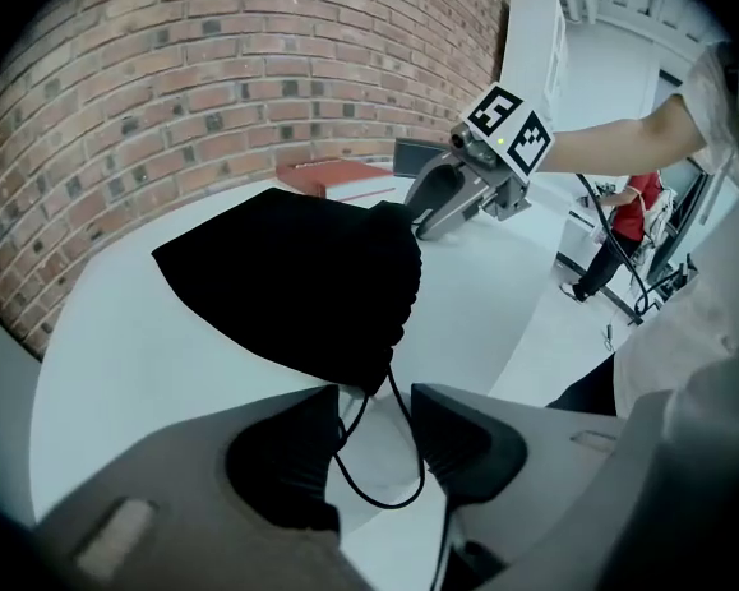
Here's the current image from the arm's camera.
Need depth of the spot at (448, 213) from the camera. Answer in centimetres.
The estimated depth of the spot at (448, 213) from the camera is 20.3 cm.
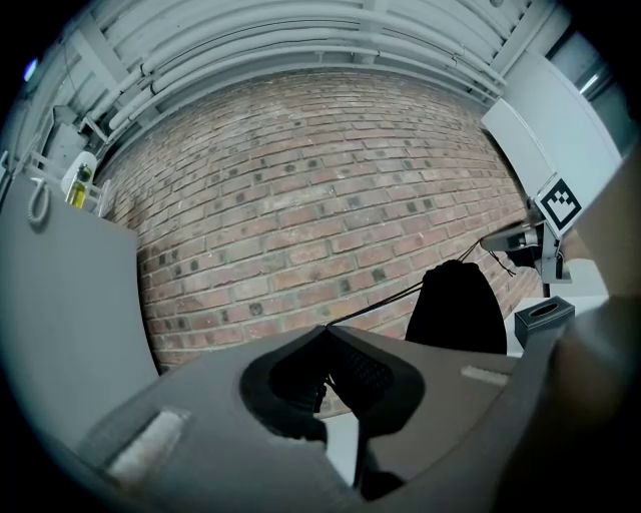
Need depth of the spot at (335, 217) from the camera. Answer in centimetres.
The estimated depth of the spot at (335, 217) from the camera is 44.3 cm.
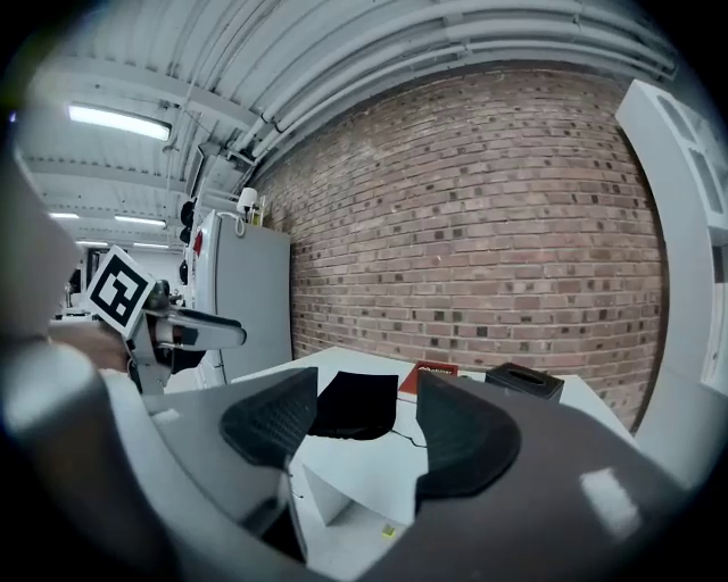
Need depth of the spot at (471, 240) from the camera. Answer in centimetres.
The estimated depth of the spot at (471, 240) from the camera is 62.6 cm.
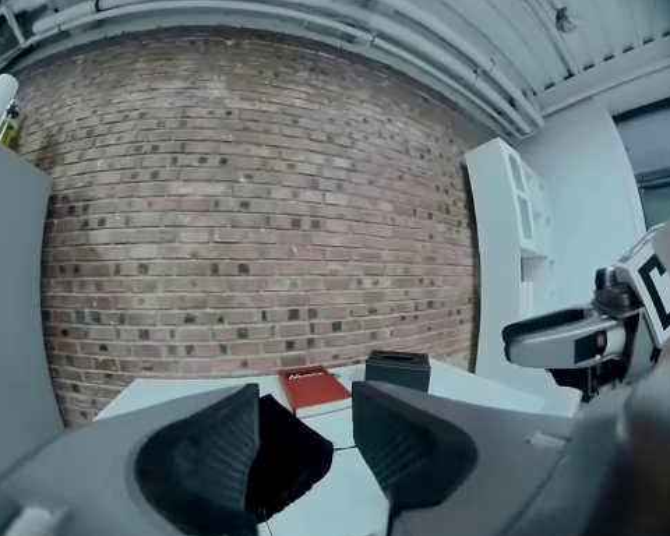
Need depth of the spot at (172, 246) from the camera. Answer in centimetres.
The estimated depth of the spot at (172, 246) from the camera is 59.6 cm.
